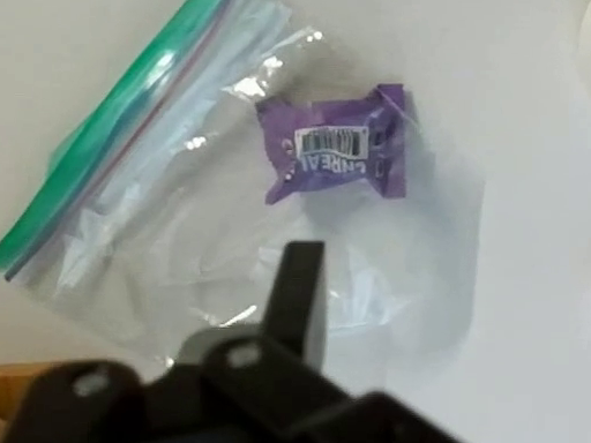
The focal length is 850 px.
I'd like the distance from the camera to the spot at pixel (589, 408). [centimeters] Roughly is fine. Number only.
41
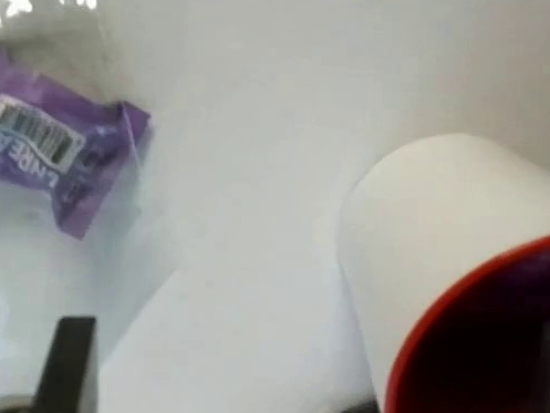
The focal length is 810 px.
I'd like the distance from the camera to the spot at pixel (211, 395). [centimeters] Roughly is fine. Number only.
31
